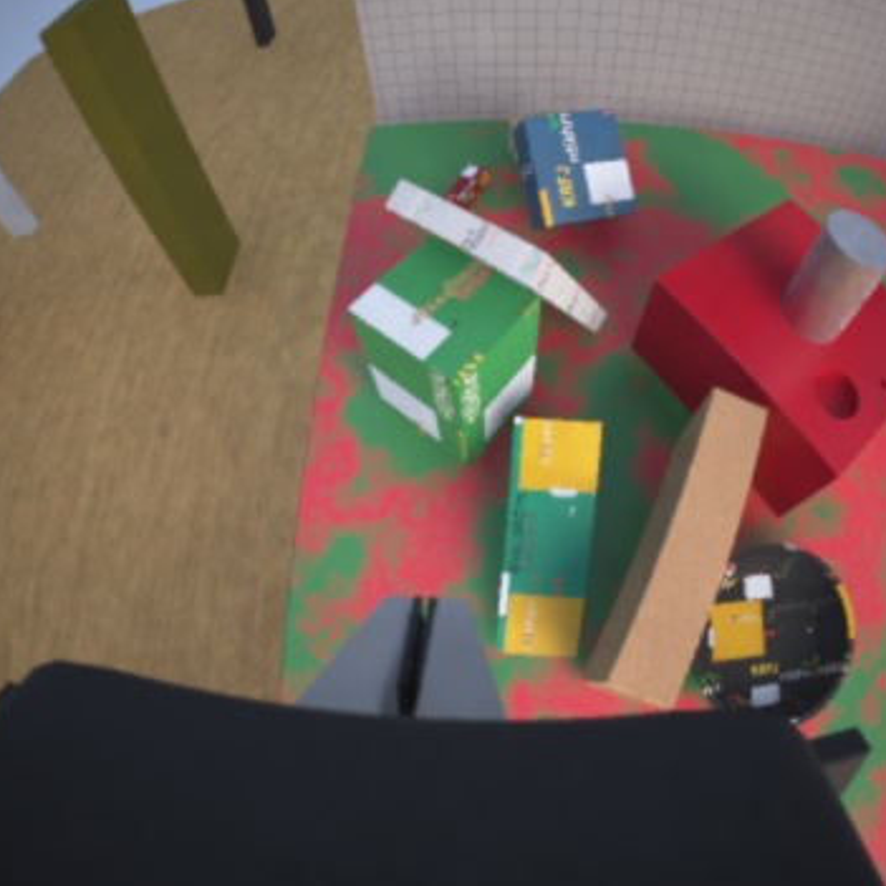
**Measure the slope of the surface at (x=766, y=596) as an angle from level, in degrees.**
0 degrees

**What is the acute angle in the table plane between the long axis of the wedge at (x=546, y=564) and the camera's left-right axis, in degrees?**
83 degrees

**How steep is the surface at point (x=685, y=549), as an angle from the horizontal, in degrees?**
0 degrees

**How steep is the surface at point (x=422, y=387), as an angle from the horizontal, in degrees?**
90 degrees

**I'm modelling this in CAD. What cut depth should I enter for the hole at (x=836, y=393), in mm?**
10 mm

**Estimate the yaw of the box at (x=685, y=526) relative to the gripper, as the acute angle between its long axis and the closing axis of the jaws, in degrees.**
64 degrees

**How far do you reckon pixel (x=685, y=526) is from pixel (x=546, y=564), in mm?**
77 mm

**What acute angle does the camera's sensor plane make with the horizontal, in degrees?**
24 degrees

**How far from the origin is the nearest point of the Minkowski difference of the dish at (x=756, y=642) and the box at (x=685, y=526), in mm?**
6 mm

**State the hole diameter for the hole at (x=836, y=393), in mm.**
33 mm

